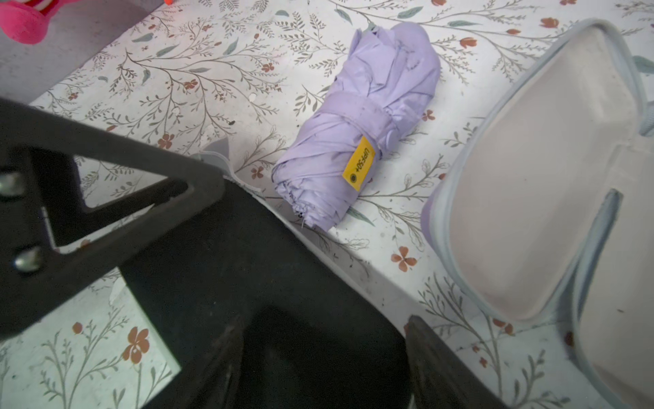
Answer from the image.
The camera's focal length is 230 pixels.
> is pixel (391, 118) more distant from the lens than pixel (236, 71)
No.
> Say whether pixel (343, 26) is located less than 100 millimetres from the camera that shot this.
No.
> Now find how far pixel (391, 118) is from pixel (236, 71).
About 197 millimetres.
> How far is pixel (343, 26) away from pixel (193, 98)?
About 184 millimetres.
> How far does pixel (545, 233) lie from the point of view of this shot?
About 135 millimetres.
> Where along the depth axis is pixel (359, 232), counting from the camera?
About 158 millimetres.
